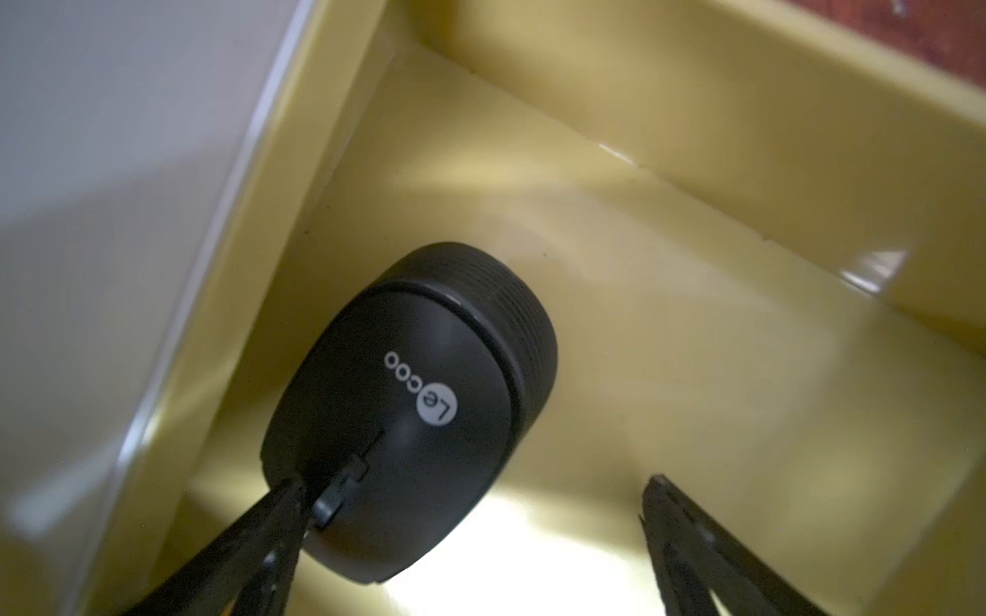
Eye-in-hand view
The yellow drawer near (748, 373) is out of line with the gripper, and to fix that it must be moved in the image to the left.
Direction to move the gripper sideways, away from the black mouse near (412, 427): right.
